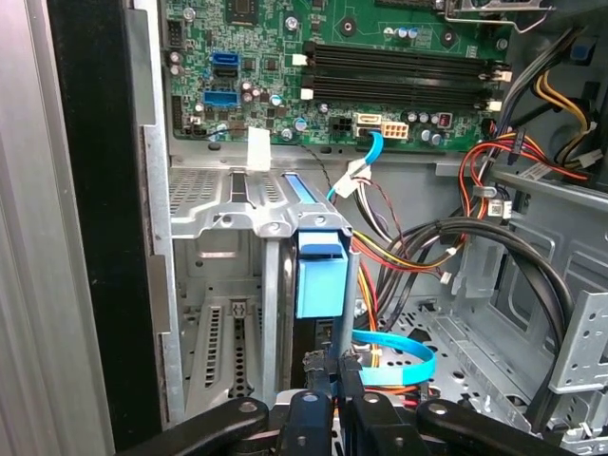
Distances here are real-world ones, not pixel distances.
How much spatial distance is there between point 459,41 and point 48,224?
13.30 inches

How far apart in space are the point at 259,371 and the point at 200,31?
8.75 inches

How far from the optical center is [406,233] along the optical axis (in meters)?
0.282

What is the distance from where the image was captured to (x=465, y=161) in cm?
30.7

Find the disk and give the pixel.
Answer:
[320,280]

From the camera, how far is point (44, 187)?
277mm

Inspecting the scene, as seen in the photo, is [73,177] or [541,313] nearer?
[73,177]

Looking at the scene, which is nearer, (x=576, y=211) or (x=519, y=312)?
(x=576, y=211)

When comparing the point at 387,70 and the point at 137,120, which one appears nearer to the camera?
the point at 137,120

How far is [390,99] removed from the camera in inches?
10.76

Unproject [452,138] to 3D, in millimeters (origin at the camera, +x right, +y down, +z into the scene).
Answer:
(118, -75, 297)

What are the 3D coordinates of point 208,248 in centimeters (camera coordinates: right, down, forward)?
(-7.9, 1.3, 31.0)

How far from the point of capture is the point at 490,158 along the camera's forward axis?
0.292 m

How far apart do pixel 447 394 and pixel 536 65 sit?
249 mm

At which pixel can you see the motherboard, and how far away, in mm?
(380, 57), 263 mm

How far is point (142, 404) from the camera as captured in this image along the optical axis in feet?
0.476

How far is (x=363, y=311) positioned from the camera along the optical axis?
0.277 m

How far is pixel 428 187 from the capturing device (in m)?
0.323

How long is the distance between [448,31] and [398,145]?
0.087 metres

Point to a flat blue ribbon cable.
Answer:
(400,356)
